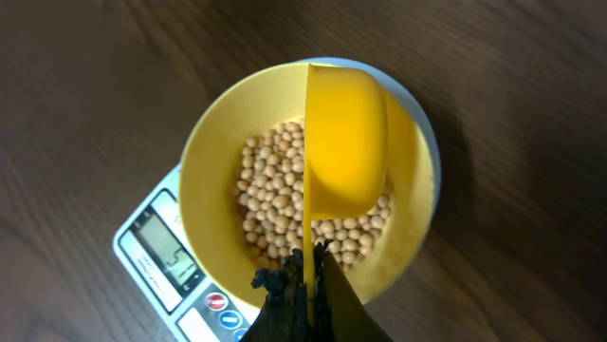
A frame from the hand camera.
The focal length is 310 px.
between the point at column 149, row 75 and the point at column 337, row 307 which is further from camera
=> the point at column 149, row 75
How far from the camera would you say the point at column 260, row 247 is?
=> 17.1cm
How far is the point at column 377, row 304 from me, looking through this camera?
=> 19.9cm
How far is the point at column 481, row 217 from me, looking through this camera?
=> 20.3cm
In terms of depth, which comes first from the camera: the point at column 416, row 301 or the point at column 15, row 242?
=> the point at column 416, row 301
